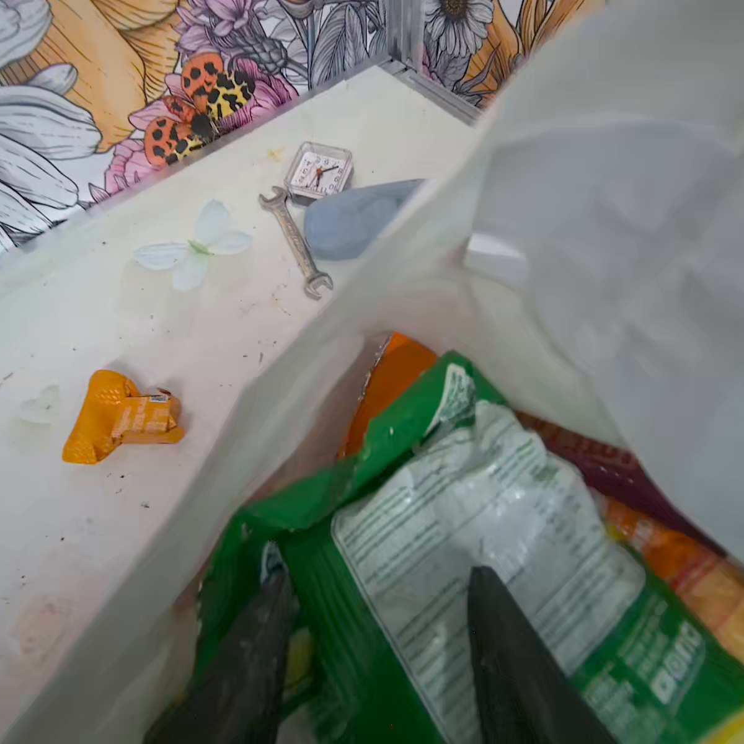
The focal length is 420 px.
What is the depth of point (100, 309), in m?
0.392
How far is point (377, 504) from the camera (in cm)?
9.1
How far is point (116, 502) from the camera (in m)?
0.310
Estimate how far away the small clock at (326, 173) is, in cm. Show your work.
Actual span ~ 6.3 cm
Edges: (290, 166), (349, 178)
Span in the image = sqrt((349 - 290)**2 + (178 - 166)**2) = 60 px
Distance from the camera = focal length * actual span / span in the image = 420 * 6.3 / 60 = 44.1 cm
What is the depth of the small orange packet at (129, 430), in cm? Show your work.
Actual span ~ 6.6 cm
Edges: (79, 412), (163, 443)
Span in the image = sqrt((163 - 79)**2 + (443 - 412)**2) = 90 px
Distance from the camera = focal length * actual span / span in the image = 420 * 6.6 / 90 = 30.8 cm
